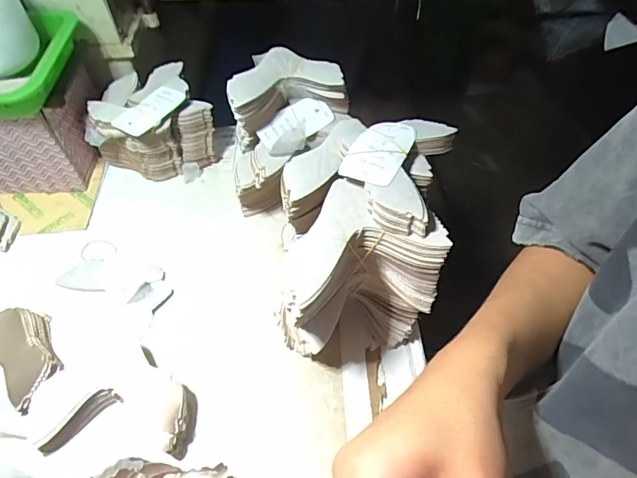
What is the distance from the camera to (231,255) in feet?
2.026

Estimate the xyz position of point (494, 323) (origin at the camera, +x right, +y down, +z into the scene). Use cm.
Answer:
(10.9, 5.2, 27.5)

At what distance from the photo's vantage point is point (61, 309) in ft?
1.817

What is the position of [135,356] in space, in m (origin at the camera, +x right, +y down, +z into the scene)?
(-0.204, 0.131, 0.494)

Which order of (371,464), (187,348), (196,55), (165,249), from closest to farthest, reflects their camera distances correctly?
(371,464), (187,348), (165,249), (196,55)

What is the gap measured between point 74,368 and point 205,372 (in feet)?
0.463

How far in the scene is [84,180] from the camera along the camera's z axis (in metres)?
0.672

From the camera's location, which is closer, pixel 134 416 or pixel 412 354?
pixel 134 416

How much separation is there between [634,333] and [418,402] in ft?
0.378

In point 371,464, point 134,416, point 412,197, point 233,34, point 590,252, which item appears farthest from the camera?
point 233,34

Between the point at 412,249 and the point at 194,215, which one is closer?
the point at 412,249

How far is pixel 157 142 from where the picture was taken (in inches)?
24.84

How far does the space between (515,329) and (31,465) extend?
470 mm

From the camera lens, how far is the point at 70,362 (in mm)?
502

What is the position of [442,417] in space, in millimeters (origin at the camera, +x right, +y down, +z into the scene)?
(61, 87, 217)

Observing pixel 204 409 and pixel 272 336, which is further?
pixel 272 336

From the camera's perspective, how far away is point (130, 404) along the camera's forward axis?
0.466 m

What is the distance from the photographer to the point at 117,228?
0.631 m

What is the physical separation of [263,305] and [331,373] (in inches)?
5.06

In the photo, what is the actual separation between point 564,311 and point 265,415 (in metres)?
0.318

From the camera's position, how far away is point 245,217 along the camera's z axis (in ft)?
2.118

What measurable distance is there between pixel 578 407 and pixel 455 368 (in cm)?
7.0

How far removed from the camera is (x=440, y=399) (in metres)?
0.224
